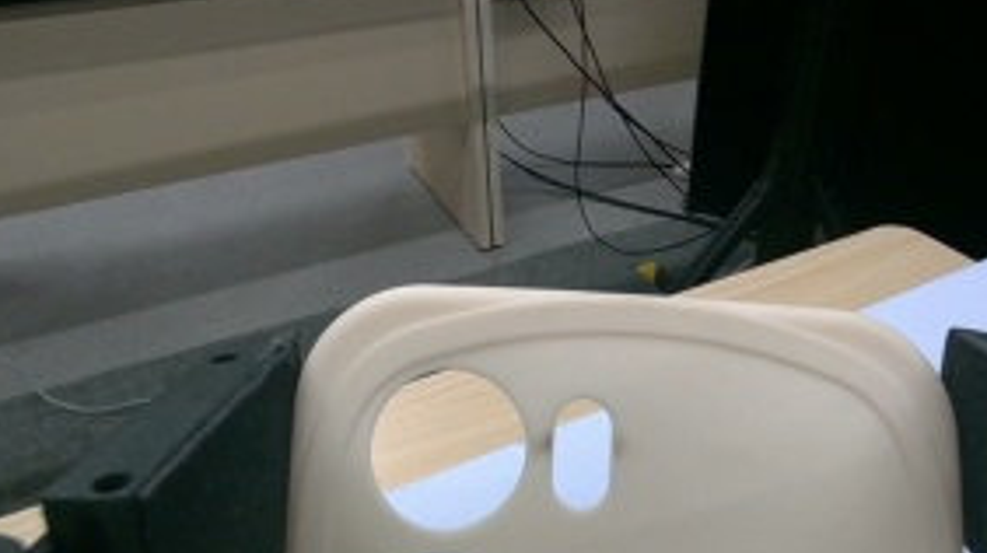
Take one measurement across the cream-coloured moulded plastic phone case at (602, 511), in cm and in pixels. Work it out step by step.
Real size ≈ 7.6 cm
Opposite edges: (292, 511), (957, 511)
Apparent size = 957 − 292 = 665 px
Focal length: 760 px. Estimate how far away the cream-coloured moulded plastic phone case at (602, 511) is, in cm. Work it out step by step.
Depth = focal length × real size / apparent size = 760 × 7.6 / 665 = 8.7 cm
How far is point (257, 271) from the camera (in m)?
1.782
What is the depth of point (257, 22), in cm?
137.3
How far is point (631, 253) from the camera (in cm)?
178.9
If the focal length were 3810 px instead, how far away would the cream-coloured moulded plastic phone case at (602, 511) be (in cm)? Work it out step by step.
Depth = focal length × real size / apparent size = 3810 × 7.6 / 665 = 43.5 cm
